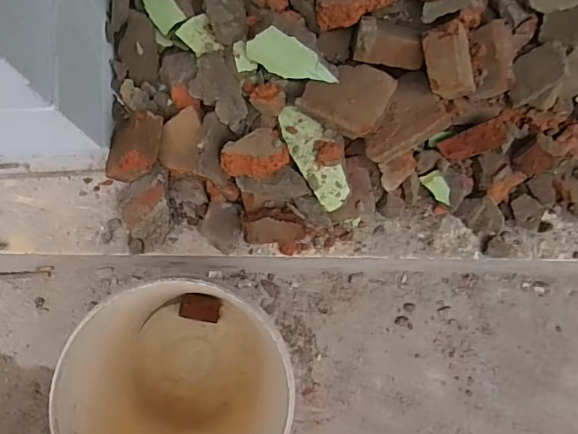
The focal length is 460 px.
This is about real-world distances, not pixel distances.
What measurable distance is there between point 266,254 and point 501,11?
0.542 m

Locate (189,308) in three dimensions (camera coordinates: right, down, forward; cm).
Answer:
(-20.1, 18.1, 91.0)

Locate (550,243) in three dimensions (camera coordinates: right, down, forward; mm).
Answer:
(478, 48, 893)

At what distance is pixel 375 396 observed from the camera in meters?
1.001

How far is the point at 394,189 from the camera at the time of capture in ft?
2.819

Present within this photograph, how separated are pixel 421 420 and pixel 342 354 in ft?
0.710

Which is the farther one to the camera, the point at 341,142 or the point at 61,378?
the point at 341,142

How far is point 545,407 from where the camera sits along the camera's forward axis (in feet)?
3.409

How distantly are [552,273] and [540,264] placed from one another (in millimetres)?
41

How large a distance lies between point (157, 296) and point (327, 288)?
1.163 ft

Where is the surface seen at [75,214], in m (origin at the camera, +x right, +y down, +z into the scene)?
(-0.389, -0.006, 0.811)

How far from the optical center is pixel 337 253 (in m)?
0.855

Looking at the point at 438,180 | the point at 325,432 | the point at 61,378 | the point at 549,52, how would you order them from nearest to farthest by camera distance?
the point at 61,378
the point at 549,52
the point at 438,180
the point at 325,432

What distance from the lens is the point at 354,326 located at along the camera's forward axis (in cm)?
100.5

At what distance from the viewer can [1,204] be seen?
796 millimetres

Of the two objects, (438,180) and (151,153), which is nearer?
(151,153)

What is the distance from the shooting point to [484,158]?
855 mm

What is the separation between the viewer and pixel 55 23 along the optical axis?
0.557 m

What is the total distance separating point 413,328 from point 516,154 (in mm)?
414

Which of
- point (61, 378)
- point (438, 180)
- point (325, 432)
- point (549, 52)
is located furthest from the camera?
point (325, 432)

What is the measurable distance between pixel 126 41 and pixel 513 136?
0.699 metres

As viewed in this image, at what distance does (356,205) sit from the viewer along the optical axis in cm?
81.5
